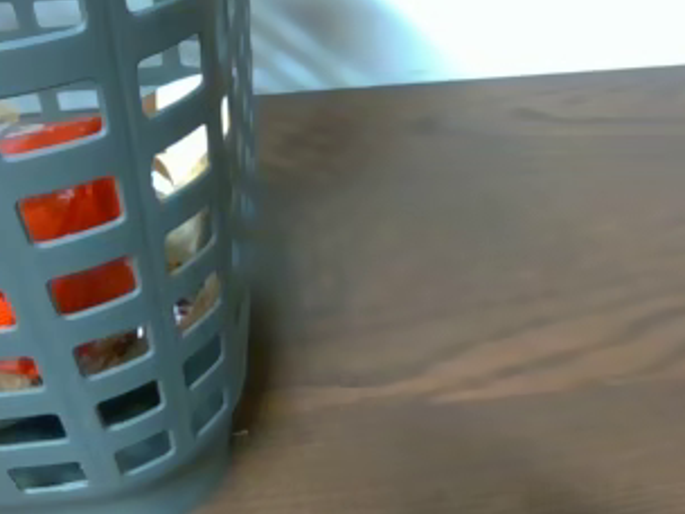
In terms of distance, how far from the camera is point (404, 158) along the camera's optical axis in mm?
495

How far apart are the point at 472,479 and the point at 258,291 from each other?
15.9 cm

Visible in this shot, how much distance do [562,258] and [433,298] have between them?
0.079m

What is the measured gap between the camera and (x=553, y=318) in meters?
0.350

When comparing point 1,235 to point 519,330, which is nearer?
point 1,235

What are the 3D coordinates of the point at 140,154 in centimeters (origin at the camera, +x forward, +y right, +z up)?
(17.1, -4.6, 2.3)

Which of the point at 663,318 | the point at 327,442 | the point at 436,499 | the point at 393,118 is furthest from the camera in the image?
the point at 393,118

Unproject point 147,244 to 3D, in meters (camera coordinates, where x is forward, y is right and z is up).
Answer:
(0.186, -0.049, 0.003)

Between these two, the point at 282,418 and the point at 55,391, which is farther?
the point at 282,418

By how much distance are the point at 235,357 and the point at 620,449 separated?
0.156 metres

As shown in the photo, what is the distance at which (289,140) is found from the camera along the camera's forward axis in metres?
0.529

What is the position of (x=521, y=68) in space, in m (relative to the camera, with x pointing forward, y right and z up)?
(0.600, 0.146, 0.152)

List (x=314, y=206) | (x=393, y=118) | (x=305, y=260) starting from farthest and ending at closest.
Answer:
(x=393, y=118) → (x=314, y=206) → (x=305, y=260)

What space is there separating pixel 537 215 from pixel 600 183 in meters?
0.057

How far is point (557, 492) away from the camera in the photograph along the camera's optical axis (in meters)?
0.267

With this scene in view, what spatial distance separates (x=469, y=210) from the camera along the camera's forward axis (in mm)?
438

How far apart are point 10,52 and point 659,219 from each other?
0.366 meters

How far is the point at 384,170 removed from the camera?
19.09 inches

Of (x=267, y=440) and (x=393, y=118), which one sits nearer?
(x=267, y=440)

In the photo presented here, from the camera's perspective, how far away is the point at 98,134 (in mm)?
163

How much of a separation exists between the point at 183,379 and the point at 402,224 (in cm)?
23.0

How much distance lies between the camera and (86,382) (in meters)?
0.201

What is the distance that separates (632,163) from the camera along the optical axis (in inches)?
18.62
